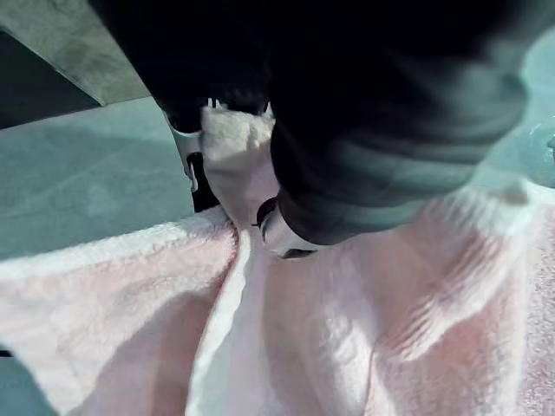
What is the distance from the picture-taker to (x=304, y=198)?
0.228 feet

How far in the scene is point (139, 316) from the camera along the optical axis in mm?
127

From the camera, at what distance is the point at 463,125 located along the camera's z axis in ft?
0.147

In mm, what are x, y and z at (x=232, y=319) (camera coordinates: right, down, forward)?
(-24, 46, 119)

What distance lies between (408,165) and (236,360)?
115mm

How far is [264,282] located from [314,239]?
4.2cm

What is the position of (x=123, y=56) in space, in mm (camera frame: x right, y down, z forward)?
(-98, -97, 158)

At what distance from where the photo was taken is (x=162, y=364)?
129mm

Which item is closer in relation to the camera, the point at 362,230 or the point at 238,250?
the point at 362,230

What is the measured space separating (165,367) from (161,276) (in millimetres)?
47

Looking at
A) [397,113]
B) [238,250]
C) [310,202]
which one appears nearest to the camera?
[397,113]

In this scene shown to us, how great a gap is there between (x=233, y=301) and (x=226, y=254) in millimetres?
23

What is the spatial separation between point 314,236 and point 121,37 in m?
0.076

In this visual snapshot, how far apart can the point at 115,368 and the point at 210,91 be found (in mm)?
136

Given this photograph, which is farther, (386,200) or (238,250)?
(238,250)

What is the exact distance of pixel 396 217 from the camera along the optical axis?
6.9cm

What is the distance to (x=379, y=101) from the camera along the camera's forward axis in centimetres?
4.5

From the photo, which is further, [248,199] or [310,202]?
[248,199]

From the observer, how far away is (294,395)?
0.124 meters

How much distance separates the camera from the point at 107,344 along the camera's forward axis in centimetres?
12.7

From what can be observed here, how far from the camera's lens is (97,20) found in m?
0.134

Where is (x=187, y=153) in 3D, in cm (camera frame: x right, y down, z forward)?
(-6.2, -4.1, 16.8)

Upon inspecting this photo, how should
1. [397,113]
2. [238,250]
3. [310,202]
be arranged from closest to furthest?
[397,113]
[310,202]
[238,250]
